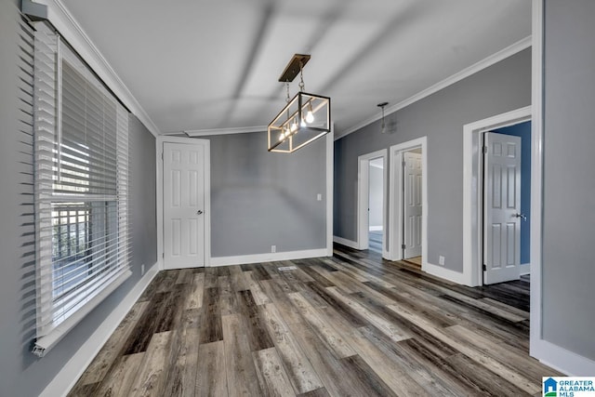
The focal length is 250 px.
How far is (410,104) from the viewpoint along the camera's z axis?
389 centimetres

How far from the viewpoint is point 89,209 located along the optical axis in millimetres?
1847

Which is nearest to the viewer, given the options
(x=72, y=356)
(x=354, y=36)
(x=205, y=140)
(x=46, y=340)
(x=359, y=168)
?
(x=46, y=340)

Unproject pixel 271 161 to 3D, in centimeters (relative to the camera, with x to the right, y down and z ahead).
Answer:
(-46, -66, 450)

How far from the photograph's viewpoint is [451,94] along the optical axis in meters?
3.26

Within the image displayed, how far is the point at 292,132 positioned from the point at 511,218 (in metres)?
3.22

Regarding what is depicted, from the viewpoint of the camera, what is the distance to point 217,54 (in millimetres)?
2045

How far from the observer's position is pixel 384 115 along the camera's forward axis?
4402 millimetres

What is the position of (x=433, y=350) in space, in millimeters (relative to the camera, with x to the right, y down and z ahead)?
(997, 1109, 1841)

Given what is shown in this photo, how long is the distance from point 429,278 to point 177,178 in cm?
402

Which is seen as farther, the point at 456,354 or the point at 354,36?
the point at 354,36

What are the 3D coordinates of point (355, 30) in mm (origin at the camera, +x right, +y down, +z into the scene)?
(468, -1357, 2027)

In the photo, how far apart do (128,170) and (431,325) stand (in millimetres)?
3261

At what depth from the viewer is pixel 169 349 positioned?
74.0 inches

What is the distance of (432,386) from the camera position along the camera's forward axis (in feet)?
4.89

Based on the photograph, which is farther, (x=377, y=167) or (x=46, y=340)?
(x=377, y=167)

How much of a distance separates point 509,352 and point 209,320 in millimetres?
2390

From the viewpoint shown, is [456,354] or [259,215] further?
[259,215]

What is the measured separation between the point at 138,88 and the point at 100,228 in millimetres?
1367

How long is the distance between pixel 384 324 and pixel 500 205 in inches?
92.7

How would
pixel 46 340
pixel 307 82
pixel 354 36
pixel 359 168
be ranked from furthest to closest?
pixel 359 168 → pixel 307 82 → pixel 354 36 → pixel 46 340

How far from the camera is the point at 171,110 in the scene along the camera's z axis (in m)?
3.05

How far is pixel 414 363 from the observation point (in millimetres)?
1701
